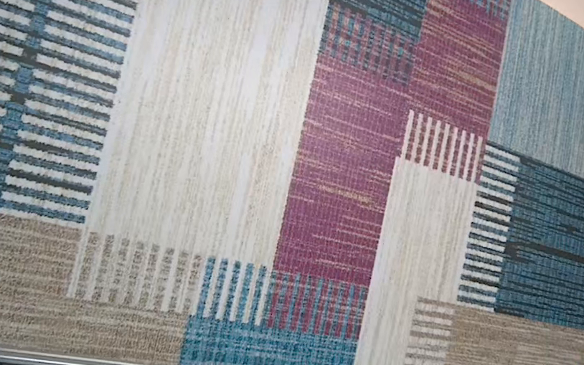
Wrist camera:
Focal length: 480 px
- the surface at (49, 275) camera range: 45.5 cm
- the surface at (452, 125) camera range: 65.0 cm
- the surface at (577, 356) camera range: 75.2 cm
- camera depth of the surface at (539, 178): 72.1 cm
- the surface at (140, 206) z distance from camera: 48.8 cm
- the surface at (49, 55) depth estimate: 46.1 cm
